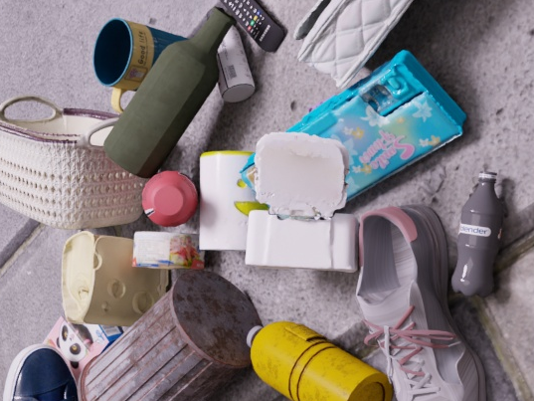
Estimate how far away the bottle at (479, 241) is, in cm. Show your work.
Edges: (489, 172), (469, 296)
Real span ~ 11.0 cm
Apparent span = sqrt((489 - 469)**2 + (296 - 172)**2) = 126 px
Focal length ~ 910 px
Distance from the camera = focal length * real span / apparent span = 910 * 11.0 / 126 = 79.4 cm
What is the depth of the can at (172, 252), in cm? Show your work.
Edges: (132, 254), (203, 255)
Real span ~ 8.4 cm
Apparent span = sqrt((203 - 132)**2 + (255 - 254)**2) = 71 px
Distance from the camera = focal length * real span / apparent span = 910 * 8.4 / 71 = 107.7 cm
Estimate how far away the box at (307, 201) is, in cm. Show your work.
Edges: (301, 132), (301, 268)
Real span ~ 12.9 cm
Apparent span = 268 - 132 = 136 px
Distance from the camera = focal length * real span / apparent span = 910 * 12.9 / 136 = 86.3 cm
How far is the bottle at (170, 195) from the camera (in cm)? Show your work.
Edges: (141, 198), (198, 198)
Real span ~ 6.4 cm
Apparent span = 198 - 141 = 57 px
Distance from the camera = focal length * real span / apparent span = 910 * 6.4 / 57 = 102.2 cm
